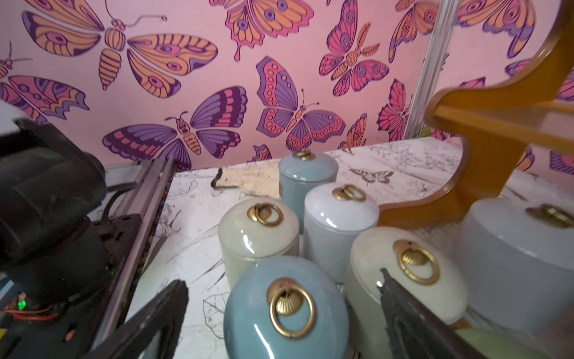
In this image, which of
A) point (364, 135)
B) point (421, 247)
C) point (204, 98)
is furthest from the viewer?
point (364, 135)

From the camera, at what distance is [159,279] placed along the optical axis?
22.8 cm

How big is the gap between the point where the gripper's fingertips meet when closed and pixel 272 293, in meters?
0.024

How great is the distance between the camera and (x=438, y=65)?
0.577 m

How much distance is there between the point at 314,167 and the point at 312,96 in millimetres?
340

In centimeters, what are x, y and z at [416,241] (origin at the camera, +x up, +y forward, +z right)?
(-4.6, 15.1, 10.1)

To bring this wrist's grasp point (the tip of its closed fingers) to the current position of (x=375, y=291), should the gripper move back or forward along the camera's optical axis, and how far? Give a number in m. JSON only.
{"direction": "forward", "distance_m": 0.037}

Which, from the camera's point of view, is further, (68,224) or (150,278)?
(150,278)

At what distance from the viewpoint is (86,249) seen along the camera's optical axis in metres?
0.196

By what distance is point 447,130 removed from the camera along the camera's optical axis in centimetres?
22.0

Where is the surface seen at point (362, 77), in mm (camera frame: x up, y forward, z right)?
(254, 552, 221)

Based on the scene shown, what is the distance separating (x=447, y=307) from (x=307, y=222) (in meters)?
0.116

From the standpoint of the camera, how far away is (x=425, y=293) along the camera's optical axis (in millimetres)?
124

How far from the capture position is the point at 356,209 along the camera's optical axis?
0.190 m

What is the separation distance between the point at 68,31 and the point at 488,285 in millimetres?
662

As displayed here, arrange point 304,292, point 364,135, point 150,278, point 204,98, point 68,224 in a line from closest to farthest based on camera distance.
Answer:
point 304,292
point 68,224
point 150,278
point 204,98
point 364,135

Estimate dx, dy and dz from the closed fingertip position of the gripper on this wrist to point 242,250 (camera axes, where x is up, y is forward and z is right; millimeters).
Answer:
(-5, 68, -32)

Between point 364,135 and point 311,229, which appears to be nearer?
point 311,229

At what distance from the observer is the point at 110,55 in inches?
15.12

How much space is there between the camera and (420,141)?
57.6 centimetres

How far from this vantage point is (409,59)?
0.574 m

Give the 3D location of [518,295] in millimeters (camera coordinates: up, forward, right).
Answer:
(-84, 152, 179)

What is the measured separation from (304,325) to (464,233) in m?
0.175

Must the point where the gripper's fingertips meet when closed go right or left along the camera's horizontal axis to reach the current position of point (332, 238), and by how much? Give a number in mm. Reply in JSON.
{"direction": "right", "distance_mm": 46}

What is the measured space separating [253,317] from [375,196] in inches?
12.14

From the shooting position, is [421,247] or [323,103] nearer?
[421,247]

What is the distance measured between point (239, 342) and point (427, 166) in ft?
1.627
